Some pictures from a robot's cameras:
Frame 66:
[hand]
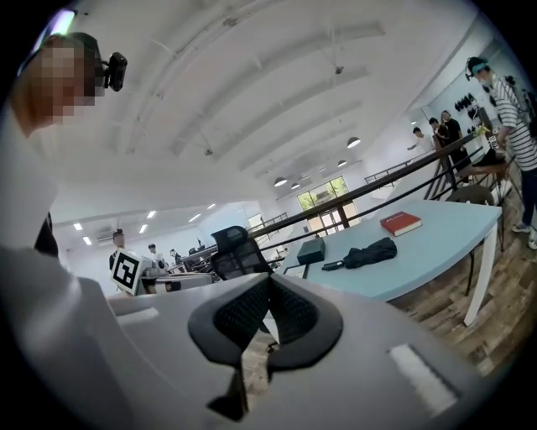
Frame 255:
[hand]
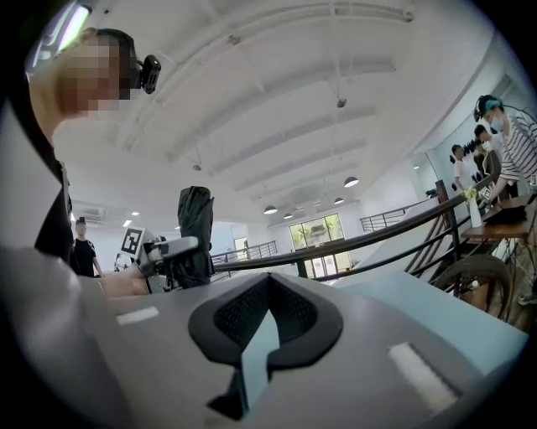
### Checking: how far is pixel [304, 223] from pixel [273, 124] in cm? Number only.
589

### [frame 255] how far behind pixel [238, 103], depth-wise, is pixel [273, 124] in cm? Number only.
77

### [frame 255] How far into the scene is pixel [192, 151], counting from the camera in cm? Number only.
282

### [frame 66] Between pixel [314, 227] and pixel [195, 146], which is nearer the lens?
pixel [195, 146]

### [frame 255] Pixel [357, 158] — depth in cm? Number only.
461

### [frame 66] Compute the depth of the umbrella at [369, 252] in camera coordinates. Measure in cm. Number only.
43

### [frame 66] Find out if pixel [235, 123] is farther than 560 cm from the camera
no

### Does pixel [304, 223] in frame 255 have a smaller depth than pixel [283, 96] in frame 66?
no

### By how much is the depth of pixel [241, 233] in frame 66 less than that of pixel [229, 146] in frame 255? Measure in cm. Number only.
205

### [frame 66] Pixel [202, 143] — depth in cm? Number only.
303

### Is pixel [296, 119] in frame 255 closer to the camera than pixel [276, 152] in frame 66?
yes

